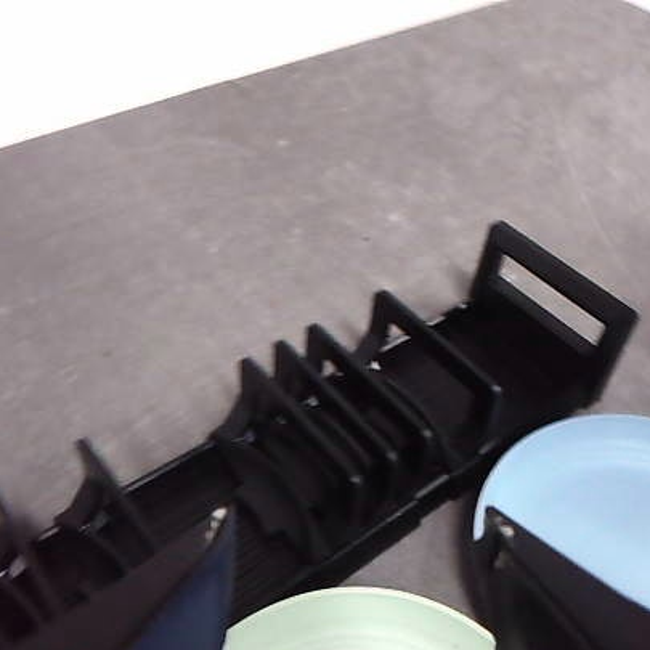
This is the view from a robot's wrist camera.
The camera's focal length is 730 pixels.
Question: how far in front of the tool tip is the plate seen at <644, 501>, along the approach
(in mm) Return JSON.
Answer: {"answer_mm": 273}

Question: Quick one: lateral offset from the jaws to the plate seen at <644, 501>, in mm? Return JSON. Use signs: + is right.
Answer: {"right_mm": 172}

